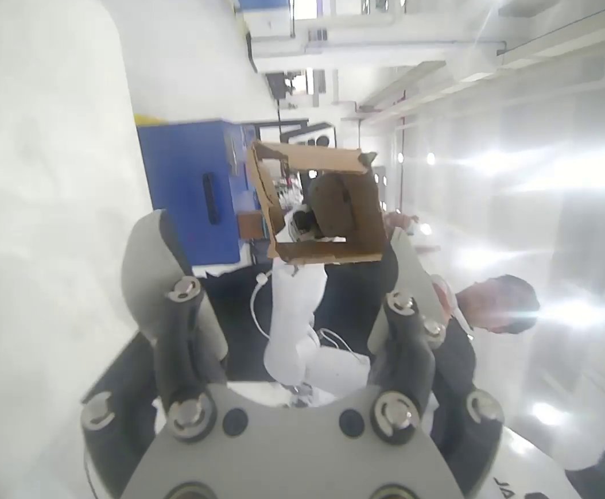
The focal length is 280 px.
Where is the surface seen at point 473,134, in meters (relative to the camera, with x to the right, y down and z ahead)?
(3.543, -2.362, 5.487)

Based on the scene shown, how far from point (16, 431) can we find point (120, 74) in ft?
1.91

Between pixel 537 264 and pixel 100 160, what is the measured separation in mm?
5933

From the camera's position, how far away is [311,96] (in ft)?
22.64

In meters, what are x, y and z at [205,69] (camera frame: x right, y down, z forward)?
(-1.158, -2.153, 3.075)

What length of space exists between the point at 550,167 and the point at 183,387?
19.916 feet

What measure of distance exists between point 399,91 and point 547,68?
3.29 meters

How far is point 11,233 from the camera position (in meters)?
0.29

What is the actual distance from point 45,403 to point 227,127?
66.2cm

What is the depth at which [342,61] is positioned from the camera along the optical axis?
5804 millimetres

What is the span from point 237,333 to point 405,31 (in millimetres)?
6667

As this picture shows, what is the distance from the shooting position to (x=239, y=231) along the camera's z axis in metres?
0.87

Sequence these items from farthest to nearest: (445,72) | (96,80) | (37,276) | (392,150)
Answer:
1. (392,150)
2. (445,72)
3. (96,80)
4. (37,276)

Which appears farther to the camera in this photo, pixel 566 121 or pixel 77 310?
pixel 566 121

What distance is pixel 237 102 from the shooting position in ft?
15.16

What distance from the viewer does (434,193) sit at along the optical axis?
6382 millimetres

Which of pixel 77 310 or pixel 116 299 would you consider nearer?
pixel 77 310

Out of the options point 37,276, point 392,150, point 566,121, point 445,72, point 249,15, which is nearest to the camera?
point 37,276

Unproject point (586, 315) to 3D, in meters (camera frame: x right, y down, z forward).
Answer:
(4.256, 1.002, 3.953)

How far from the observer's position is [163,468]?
0.172 ft

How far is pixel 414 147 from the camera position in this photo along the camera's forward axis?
22.718 ft

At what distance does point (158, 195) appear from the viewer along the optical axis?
0.72 m

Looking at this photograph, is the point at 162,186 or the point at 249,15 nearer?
the point at 162,186
